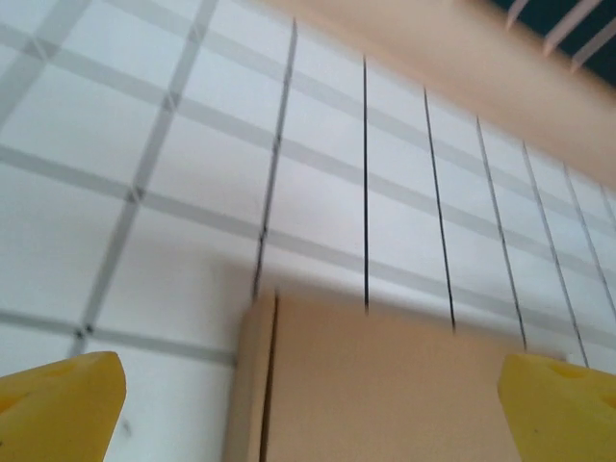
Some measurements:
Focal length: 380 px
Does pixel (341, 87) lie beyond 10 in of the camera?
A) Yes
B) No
A)
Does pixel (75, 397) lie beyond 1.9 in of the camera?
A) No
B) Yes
B)
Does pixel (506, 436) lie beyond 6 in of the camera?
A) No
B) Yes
B)
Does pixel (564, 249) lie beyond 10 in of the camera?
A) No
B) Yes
B)
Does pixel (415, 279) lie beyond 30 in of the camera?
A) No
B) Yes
A)
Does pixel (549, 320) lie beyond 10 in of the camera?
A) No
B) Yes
B)
